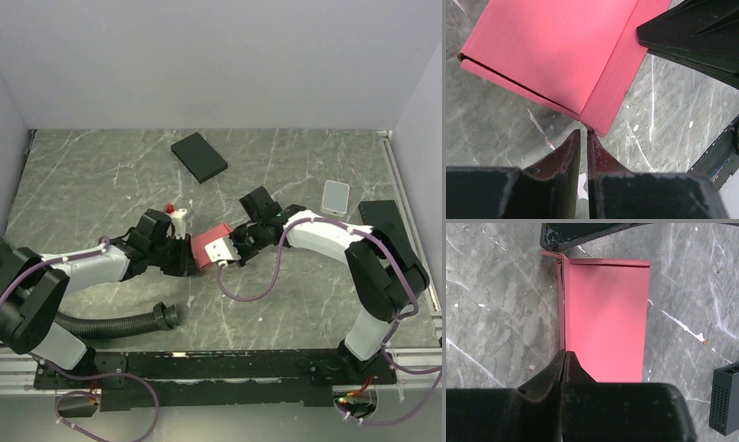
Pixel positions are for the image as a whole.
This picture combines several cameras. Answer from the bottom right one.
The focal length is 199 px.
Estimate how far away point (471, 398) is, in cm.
3.2
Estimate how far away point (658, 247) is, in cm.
21.1
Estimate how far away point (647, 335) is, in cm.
22.9
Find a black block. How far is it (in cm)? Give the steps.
Location: (738, 394)
Edge pixels: (736, 362), (736, 430)
Span in the image = 430 - 362 = 68 px
Real span ≈ 10.5 cm
Depth = focal length · real span / span in the image = 199 · 10.5 / 68 = 30.7 cm
